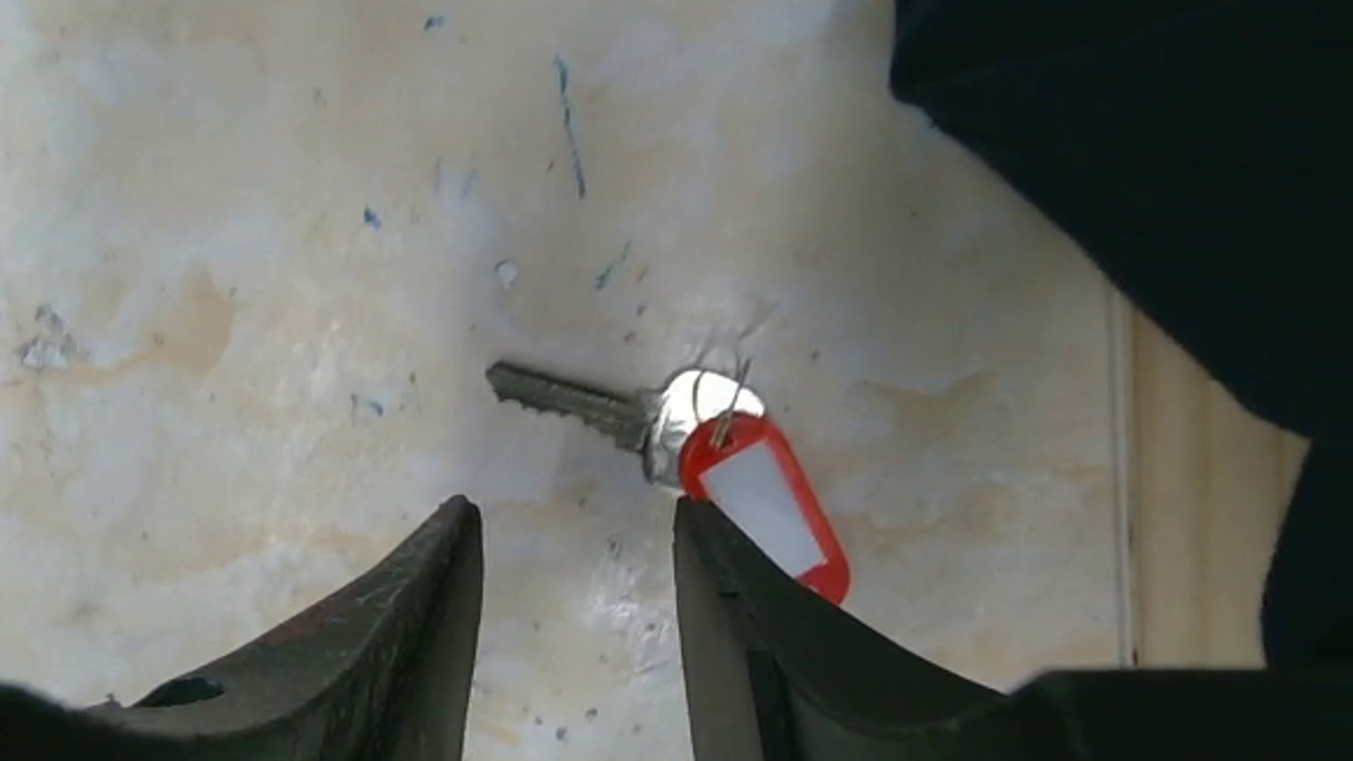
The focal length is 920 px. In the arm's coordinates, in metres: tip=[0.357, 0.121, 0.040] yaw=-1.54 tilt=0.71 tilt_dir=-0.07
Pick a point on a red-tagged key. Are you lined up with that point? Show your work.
Red-tagged key: pixel (749, 475)
Where the gripper would land, going straight down: (573, 469)
Gap right in the image ≈ 0.035 m
Gap up in the image ≈ -0.001 m
Image right, in the arm's axes = (cos(yaw), sin(yaw)) = (cos(-1.54), sin(-1.54)) = (0.031, -1.000)
Image up, in the arm's axes = (-sin(yaw), cos(yaw)) = (1.000, 0.031)
Move = gap right × image right + gap up × image up = 0.035 × (0.031, -1.000) + (-0.001) × (1.000, 0.031) = (0.000, -0.035) m
Goal = tip + move = (0.357, 0.121) + (0.000, -0.035) = (0.357, 0.086) m
Length of the move = √(0.000² + (-0.035)²) = 0.035 m
Lined up (within 0.02 m)? 0.035 ≥ 0.02, so no
